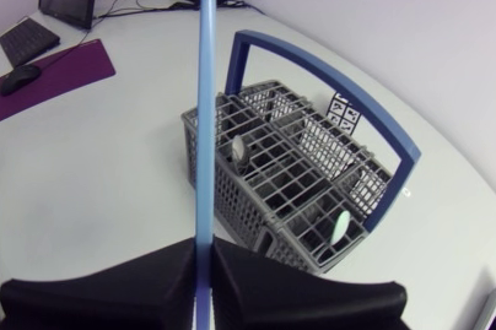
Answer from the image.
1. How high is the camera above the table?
322mm
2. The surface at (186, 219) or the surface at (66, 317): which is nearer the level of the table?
the surface at (186, 219)
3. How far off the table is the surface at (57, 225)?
0mm
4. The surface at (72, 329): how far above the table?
272mm
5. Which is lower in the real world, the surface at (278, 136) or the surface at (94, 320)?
the surface at (278, 136)
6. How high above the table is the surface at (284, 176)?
117mm
